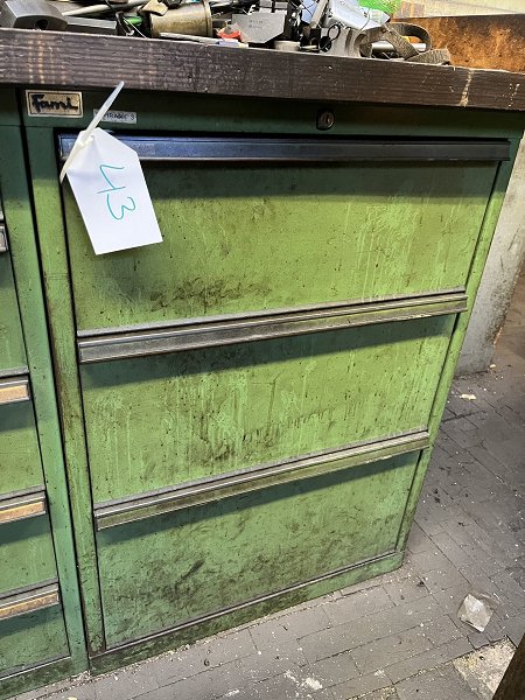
- What's the depth of the metal drawer pull at (x=303, y=148) in this frame in metres? Leave out the unit.
= 0.94
- Of the tag string at (x=90, y=130) and the spot at (x=301, y=490), which lies nearer to the camera?
= tag string at (x=90, y=130)
- So how far away from us is the metal name plate at (x=54, y=104) in this picture in metres? Leave out the unit.
= 0.81
- At what distance from the camera does the white paper tag at (x=112, y=195) appear in metres? Leave out the unit.
= 0.85
- Under 0.4 m from the camera, the spot at (x=218, y=312)? (Y/N)
= N.
- What's the depth of the spot at (x=133, y=151) in this frame in metres? Leave out the unit.
= 0.85
